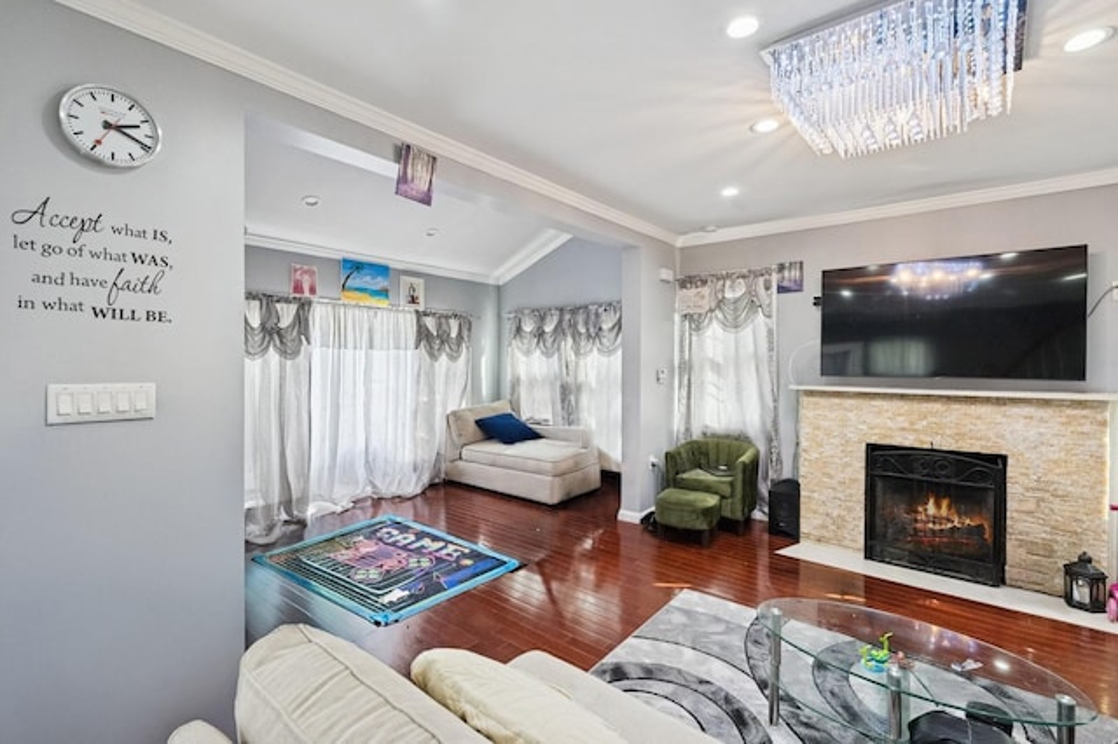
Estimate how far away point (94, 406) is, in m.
1.588
